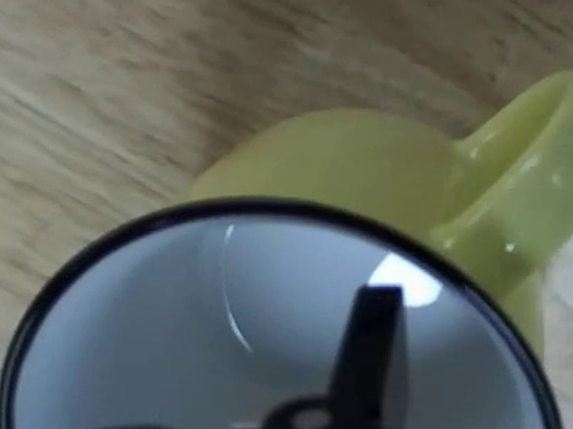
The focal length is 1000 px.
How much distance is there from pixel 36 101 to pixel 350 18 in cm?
8.0

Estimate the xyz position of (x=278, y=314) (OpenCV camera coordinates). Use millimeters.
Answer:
(-1, 24, 247)

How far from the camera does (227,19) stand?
0.789ft

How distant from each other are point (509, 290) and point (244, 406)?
9.8cm

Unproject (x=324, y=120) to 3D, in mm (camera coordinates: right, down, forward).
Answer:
(9, -21, 223)

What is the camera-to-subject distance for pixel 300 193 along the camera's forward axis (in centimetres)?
16.6

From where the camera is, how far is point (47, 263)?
27.5cm

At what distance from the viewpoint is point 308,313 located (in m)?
0.24

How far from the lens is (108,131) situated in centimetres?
25.8

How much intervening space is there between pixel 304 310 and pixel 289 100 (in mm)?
51

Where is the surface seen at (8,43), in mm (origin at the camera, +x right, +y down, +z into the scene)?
(-64, -41, 256)

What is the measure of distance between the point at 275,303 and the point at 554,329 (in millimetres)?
70

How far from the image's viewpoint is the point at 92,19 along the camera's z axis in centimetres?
24.9

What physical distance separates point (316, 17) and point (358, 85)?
1.8cm

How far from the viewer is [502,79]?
8.99 inches

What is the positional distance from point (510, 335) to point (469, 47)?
0.09m

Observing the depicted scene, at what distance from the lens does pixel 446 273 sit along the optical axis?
0.15 m

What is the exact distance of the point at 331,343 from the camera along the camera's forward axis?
247 mm
